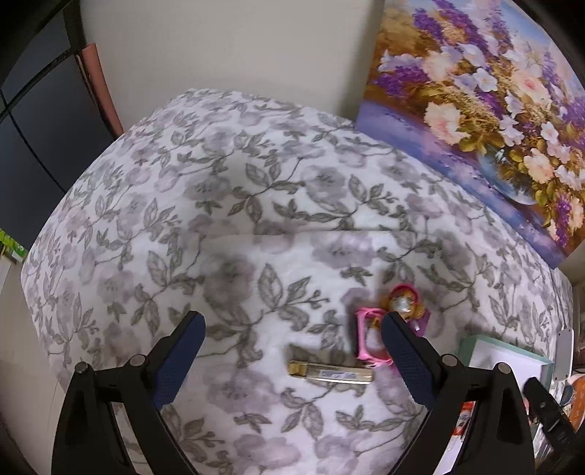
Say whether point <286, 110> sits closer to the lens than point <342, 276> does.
no
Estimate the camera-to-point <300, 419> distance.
approximately 17.9 centimetres
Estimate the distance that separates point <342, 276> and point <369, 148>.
approximately 24.3 centimetres
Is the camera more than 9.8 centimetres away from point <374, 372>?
yes
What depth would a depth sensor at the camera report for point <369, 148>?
approximately 34.6 centimetres
